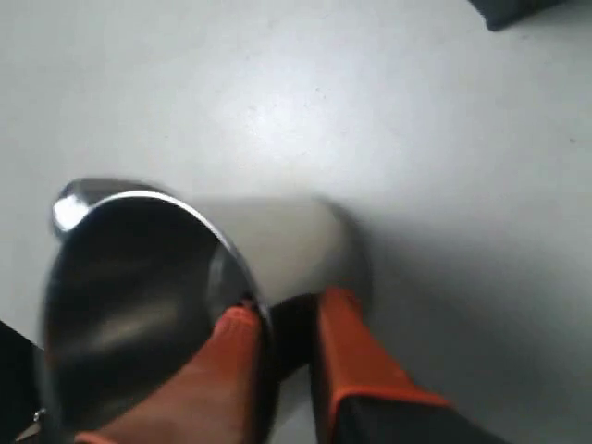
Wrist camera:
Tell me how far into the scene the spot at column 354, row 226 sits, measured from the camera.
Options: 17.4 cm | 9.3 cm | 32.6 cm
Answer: 17.4 cm
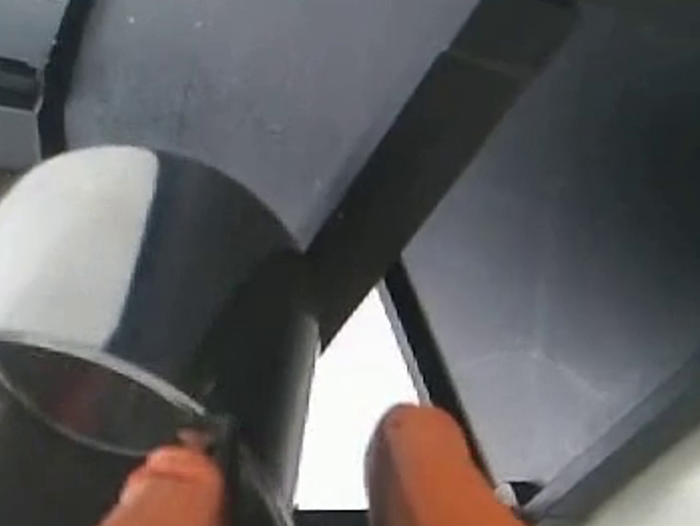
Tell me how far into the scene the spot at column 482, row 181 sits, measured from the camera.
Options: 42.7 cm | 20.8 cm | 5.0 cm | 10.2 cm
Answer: 42.7 cm
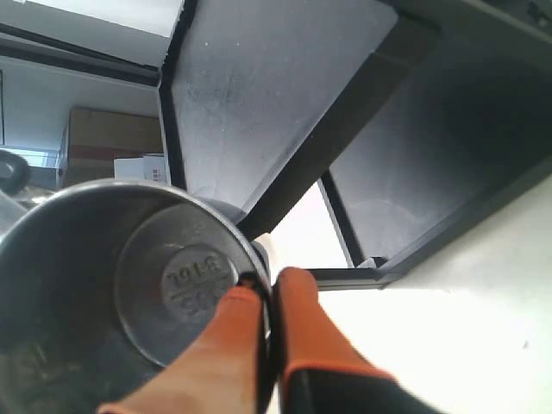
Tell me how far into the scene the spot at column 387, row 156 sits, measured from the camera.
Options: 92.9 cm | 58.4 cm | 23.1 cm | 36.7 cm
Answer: 36.7 cm
